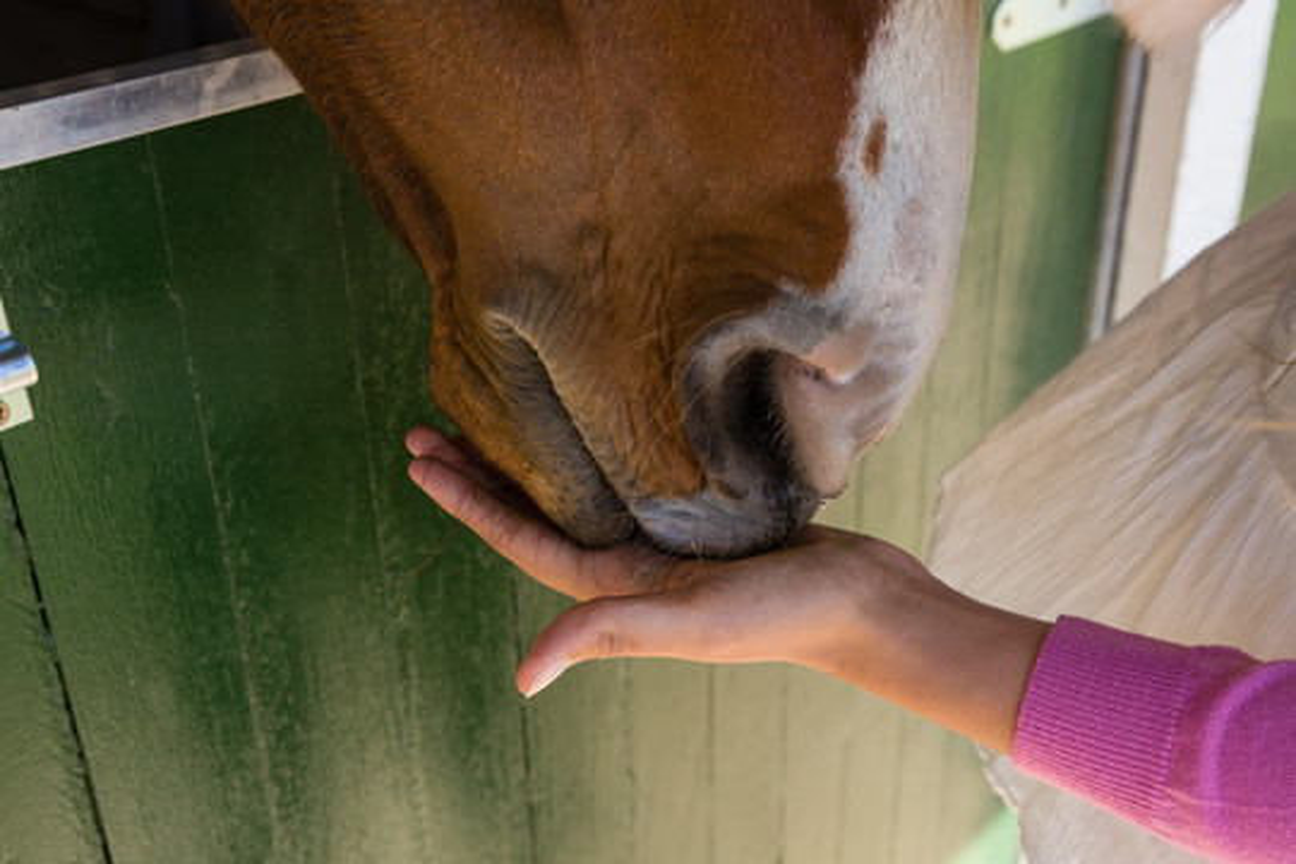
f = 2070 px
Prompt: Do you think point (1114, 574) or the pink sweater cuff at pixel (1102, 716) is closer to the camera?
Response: The pink sweater cuff at pixel (1102, 716)

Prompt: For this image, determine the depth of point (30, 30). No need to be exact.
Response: About 106 cm

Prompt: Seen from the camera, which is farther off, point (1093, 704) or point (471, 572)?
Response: Point (471, 572)

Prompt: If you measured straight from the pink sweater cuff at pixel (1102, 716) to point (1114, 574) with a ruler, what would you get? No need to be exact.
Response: About 29 cm

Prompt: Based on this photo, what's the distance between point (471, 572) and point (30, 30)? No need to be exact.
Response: About 38 cm

